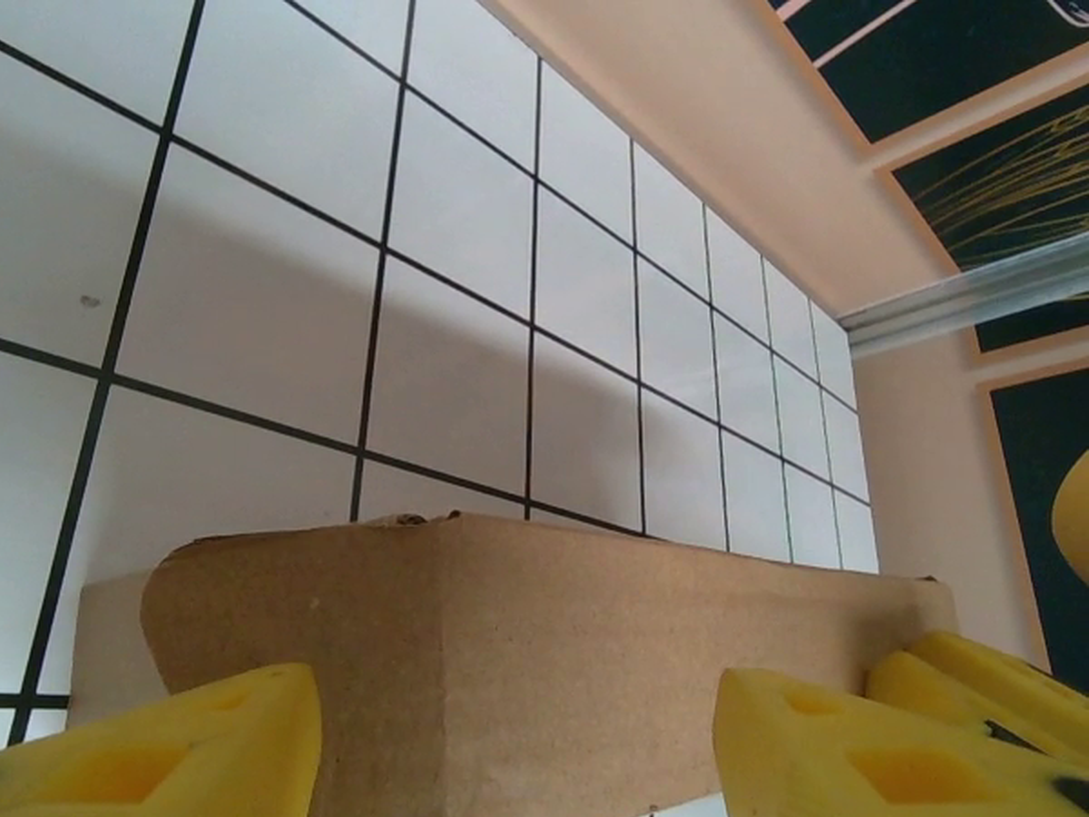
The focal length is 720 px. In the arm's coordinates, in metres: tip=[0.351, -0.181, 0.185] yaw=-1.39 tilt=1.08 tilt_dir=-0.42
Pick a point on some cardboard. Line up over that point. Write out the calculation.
Cardboard: pixel (518, 672)
Spot straight below the gripper: (428, 701)
Offset right in the picture: about 0.015 m
Offset up in the picture: about 0.004 m
Picture right, in the arm's axes = (cos(yaw), sin(yaw)) = (cos(-1.39), sin(-1.39)) = (0.180, -0.984)
Picture up, in the arm's axes = (-sin(yaw), cos(yaw)) = (0.984, 0.180)
Move = offset right * picture right + offset up * picture up = 0.015 * (0.180, -0.984) + 0.004 * (0.984, 0.180) = (0.007, -0.014) m
Goal = tip + move = (0.351, -0.181) + (0.007, -0.014) = (0.358, -0.195) m
Distance to move = sqrt(0.007^2 + (-0.014)^2) = 0.016 m
Lined up before the move (within 0.02 m)? 0.016 < 0.02, so yes
